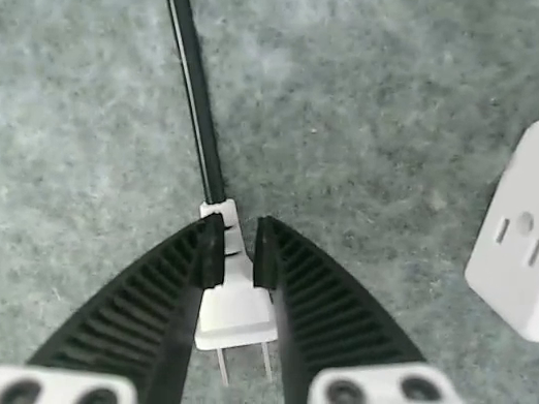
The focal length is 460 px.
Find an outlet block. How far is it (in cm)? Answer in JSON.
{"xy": [531, 239], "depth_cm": 11.3}
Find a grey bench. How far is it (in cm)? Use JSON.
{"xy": [387, 64], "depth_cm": 11.9}
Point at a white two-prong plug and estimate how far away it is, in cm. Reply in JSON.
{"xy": [230, 312], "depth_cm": 12.7}
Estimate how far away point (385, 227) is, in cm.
13.1
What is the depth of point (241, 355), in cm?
14.1
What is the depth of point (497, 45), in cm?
11.9
